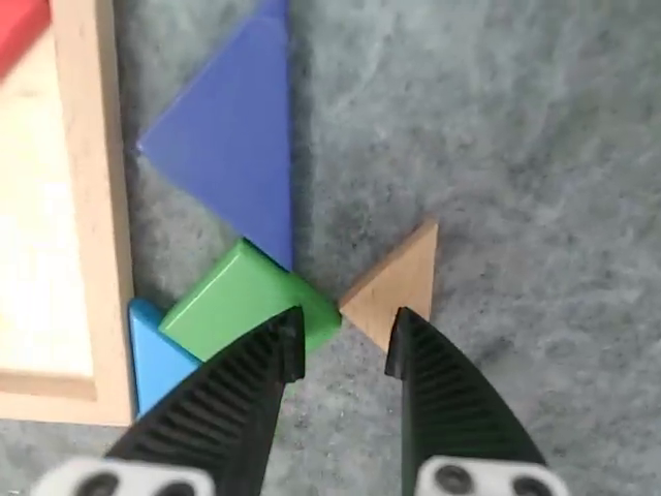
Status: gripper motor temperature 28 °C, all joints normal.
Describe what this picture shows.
A gripper with two dark fingers is over several coloured and plain wooden puzzle pieces lying on a grey surface beside a wooden tray.
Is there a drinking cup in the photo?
No, there is no drinking cup in view.
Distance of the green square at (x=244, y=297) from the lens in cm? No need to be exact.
12 centimeters
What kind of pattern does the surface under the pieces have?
Mottled grey, cloudy patches
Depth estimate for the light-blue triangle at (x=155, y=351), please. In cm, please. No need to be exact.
13 centimeters
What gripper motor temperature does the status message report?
The gripper motor temperature is reported as 28 °C.
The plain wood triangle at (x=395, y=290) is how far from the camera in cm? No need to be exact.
12 centimeters
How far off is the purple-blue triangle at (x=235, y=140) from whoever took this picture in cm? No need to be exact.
11 centimeters
